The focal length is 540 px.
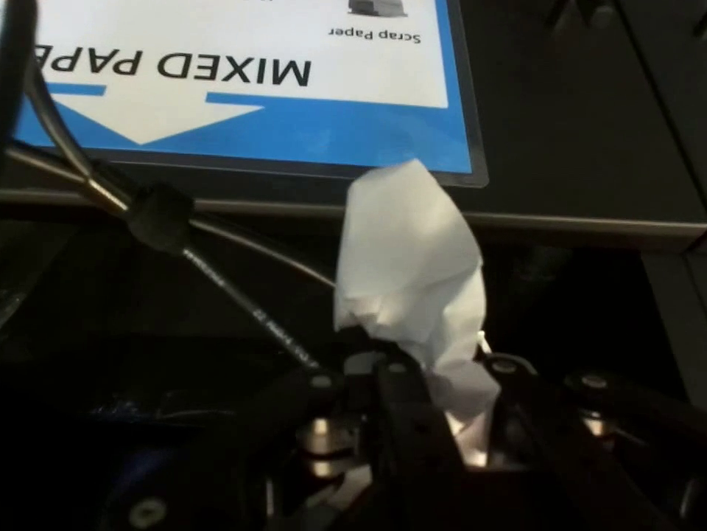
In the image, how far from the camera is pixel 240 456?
0.303ft

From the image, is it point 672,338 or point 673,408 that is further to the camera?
point 672,338

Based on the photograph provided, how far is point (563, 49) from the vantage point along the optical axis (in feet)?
0.932

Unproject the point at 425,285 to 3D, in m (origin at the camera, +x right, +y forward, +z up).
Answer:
(0.018, 0.138, -0.005)

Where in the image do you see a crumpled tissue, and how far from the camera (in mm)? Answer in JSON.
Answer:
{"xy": [412, 251], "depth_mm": 139}

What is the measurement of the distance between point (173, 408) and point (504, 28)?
0.463 m

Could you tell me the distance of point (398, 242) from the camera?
13.9cm

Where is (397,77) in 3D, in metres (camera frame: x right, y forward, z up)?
(0.021, 0.260, 0.090)

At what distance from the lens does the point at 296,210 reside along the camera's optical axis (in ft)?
0.712

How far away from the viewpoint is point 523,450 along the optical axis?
0.334 ft

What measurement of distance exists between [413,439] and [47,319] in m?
0.414

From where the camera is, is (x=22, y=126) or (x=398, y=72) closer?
(x=22, y=126)

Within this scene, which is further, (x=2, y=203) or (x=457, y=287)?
(x=2, y=203)

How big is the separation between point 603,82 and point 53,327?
42.6 cm

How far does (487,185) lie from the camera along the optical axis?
231 mm

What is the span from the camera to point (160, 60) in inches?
9.88

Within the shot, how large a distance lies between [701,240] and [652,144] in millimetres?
49

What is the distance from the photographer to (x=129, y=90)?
23.9 centimetres
